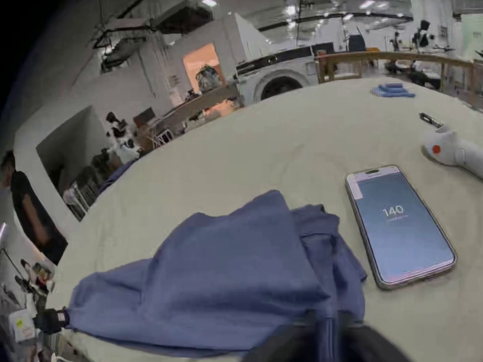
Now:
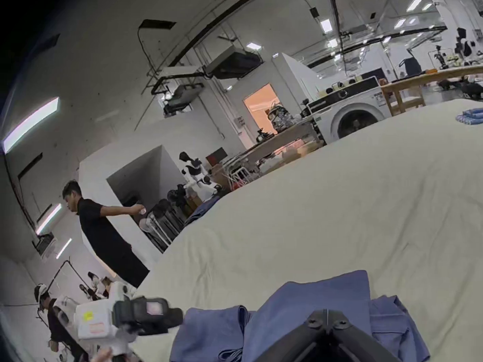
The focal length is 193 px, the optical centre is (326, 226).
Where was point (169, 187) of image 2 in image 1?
[93, 152]
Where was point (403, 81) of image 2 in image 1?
[340, 54]
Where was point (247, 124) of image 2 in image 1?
[181, 83]
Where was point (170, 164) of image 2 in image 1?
[97, 127]
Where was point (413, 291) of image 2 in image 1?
hidden
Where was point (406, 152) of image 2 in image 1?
[301, 116]
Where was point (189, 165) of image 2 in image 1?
[115, 126]
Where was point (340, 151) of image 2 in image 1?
[251, 113]
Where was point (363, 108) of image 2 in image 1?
[291, 75]
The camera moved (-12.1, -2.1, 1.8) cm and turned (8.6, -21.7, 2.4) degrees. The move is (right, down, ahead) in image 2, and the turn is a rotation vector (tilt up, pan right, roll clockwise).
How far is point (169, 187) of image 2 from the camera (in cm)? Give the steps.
Match in image 1: (93, 152)
Lens distortion: too large to triangulate
Depth by eye ≈ 438.0 cm
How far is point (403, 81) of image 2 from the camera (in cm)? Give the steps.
Match in image 1: (340, 54)
Lens distortion: too large to triangulate
Depth by eye ≈ 115.2 cm
